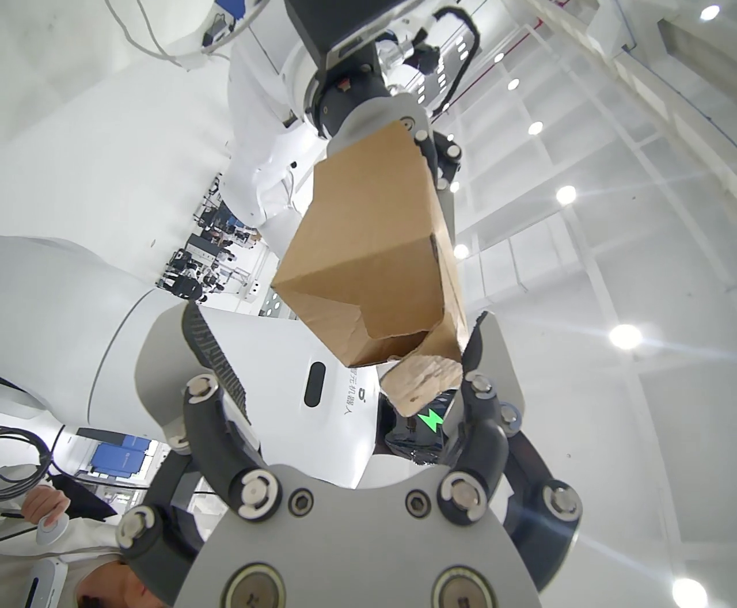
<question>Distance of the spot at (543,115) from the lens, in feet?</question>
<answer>The depth is 16.6 ft.</answer>
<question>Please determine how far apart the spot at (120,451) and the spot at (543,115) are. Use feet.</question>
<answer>Just about 33.2 ft.</answer>
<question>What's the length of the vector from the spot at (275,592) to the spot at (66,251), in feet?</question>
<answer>They're about 1.6 ft apart.</answer>
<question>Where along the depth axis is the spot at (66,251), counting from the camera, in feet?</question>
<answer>Roughly 1.1 ft from the viewpoint.</answer>
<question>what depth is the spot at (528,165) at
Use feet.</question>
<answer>16.3 ft, roughly.</answer>
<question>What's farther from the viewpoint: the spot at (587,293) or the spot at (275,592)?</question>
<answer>The spot at (587,293) lies farther out.</answer>
